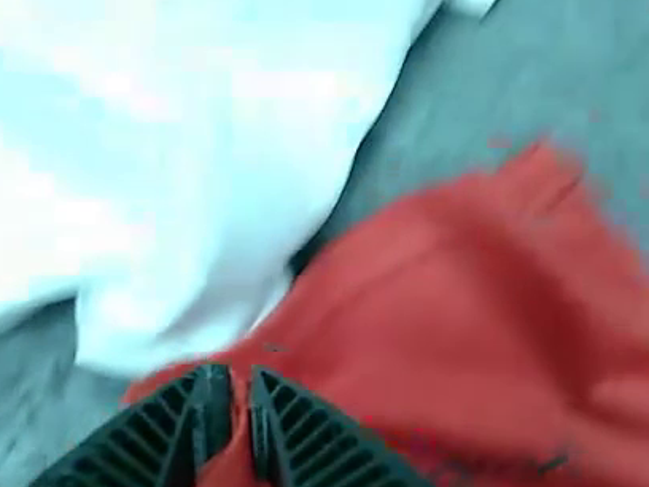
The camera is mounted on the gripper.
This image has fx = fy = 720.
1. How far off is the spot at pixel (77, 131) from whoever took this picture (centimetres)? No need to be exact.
17 cm
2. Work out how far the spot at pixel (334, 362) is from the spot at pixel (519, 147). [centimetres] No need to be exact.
10 cm
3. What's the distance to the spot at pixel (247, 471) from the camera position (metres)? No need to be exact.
0.13 m
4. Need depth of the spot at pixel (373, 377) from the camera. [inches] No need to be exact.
8 in
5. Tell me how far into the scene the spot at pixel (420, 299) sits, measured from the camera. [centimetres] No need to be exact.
21 cm
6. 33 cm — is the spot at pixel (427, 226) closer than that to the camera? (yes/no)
yes
